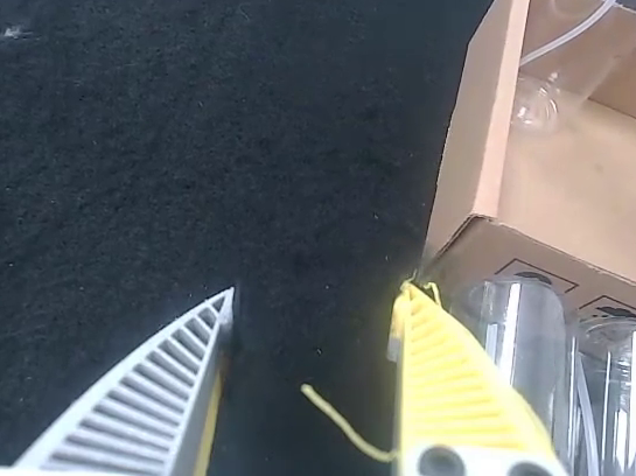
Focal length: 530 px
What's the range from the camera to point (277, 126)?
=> 239 millimeters
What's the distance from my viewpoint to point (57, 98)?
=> 220 millimeters
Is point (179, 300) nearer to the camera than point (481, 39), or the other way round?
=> point (179, 300)
